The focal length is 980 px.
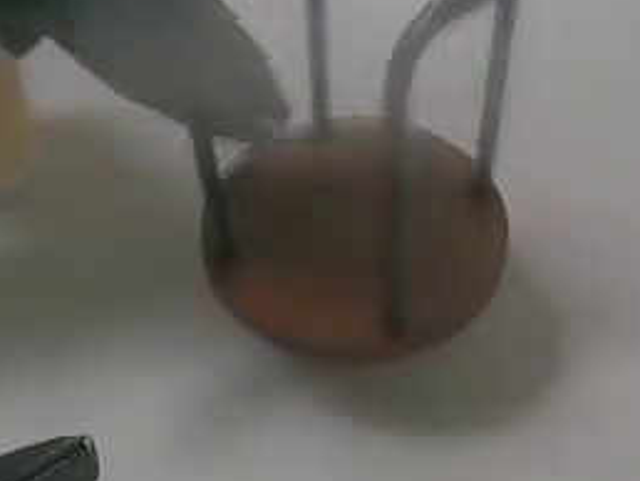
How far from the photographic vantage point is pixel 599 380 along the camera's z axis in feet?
1.124

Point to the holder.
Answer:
[358, 241]

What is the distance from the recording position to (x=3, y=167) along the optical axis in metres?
0.402

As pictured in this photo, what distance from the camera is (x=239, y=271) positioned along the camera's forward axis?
32.3 centimetres

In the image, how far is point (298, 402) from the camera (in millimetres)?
335

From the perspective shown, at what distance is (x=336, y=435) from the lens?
327 mm

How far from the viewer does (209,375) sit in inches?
13.47

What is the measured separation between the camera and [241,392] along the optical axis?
0.337 meters

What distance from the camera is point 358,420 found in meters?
0.330
